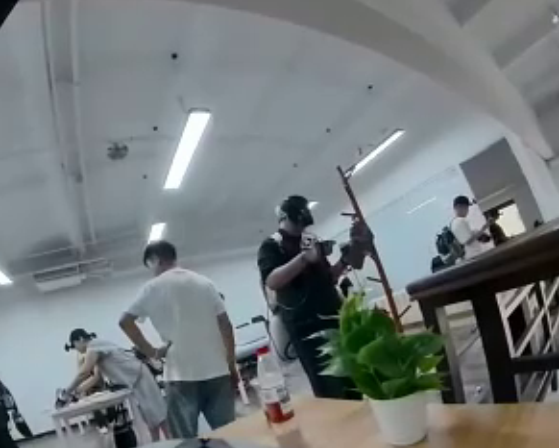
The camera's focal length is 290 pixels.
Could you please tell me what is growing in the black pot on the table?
The pot is white; it holds a leafy green plant.

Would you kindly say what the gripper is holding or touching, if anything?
No gripper can be seen in the photo, so nothing is visibly being held or touched by it.

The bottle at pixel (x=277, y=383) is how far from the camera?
0.63 m.

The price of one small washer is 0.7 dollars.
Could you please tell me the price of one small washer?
One small washer costs 0.7 dollars.

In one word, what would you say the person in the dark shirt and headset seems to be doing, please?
Teleoperating

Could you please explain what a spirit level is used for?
A spirit level is used to check whether a surface is perfectly horizontal or vertical.

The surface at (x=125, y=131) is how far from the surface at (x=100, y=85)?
0.83 m.

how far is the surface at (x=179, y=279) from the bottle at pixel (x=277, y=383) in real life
1.14 m.

